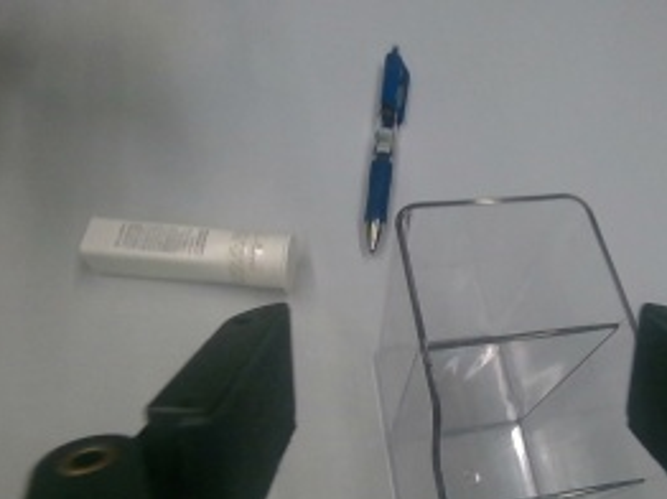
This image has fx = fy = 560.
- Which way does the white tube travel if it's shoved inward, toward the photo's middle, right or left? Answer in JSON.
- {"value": "right"}
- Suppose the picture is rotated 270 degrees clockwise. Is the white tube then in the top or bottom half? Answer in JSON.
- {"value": "bottom"}
